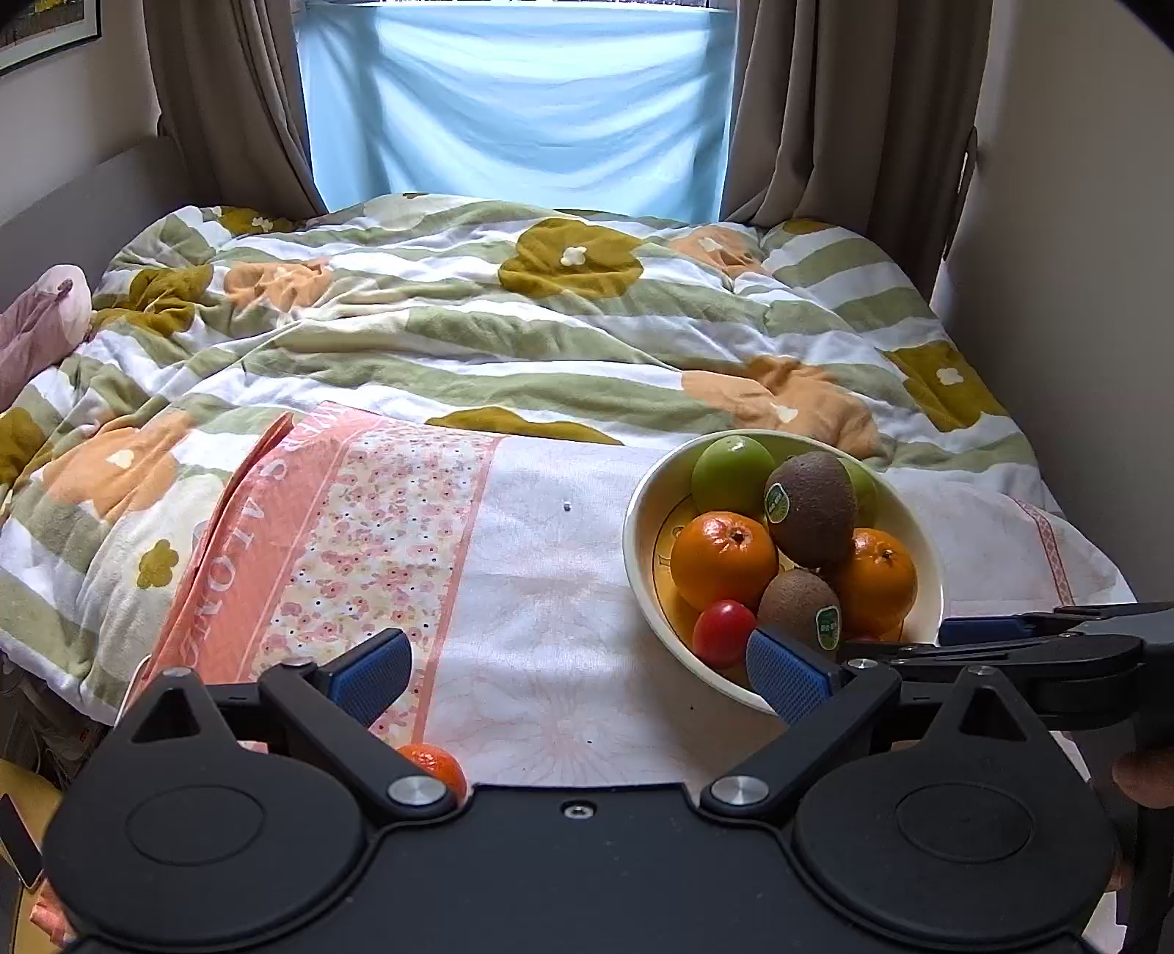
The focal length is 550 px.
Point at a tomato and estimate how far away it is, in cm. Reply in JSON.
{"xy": [723, 630], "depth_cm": 24.6}
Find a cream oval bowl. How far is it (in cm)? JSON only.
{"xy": [662, 492], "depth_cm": 32.9}
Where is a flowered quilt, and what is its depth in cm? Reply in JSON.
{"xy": [425, 310], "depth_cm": 79.8}
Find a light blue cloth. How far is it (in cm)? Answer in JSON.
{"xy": [540, 104], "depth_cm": 114.7}
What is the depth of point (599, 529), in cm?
33.9
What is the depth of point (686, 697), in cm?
26.7
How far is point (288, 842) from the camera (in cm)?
4.7
